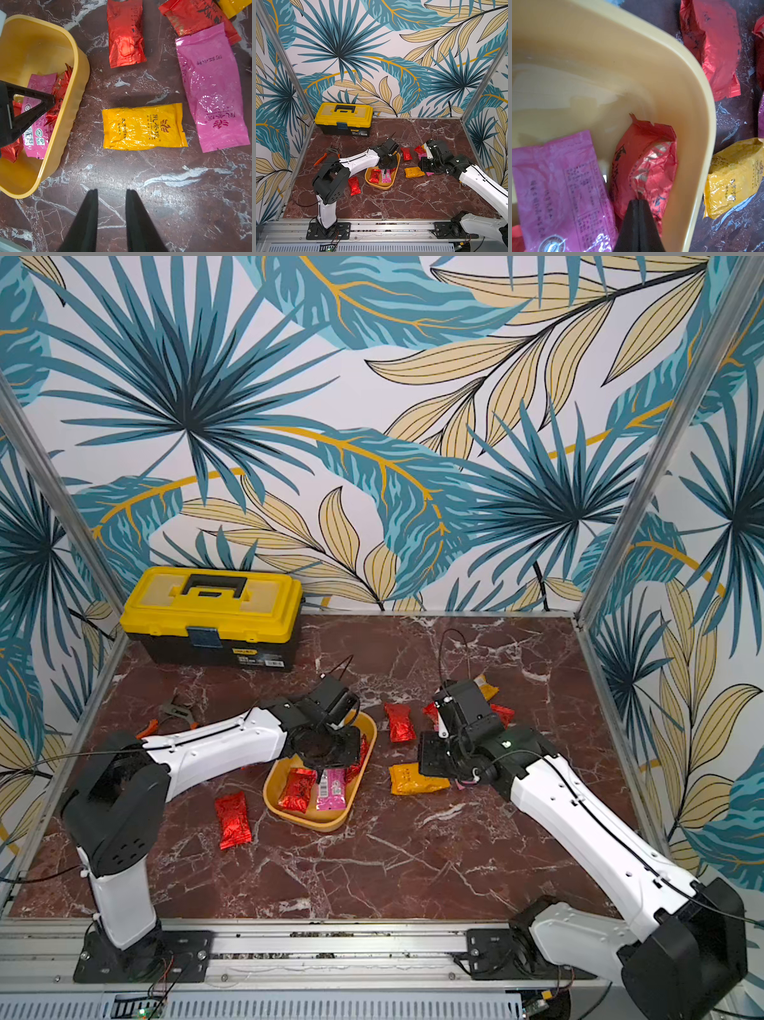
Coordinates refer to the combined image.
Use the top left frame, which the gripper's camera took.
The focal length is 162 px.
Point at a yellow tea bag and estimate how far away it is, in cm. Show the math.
Location: (143, 126)
Edge pixels: (103, 130), (181, 125)
Apparent size = sqrt((181 - 103)**2 + (130 - 125)**2) = 78 px
Physical size ~ 10.6 cm
Distance = focal length * physical size / apparent size = 162 * 10.6 / 78 = 22.0 cm
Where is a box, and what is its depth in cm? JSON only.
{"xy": [81, 69], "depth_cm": 23.1}
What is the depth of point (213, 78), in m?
0.186
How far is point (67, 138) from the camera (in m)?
0.275
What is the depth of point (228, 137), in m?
0.201
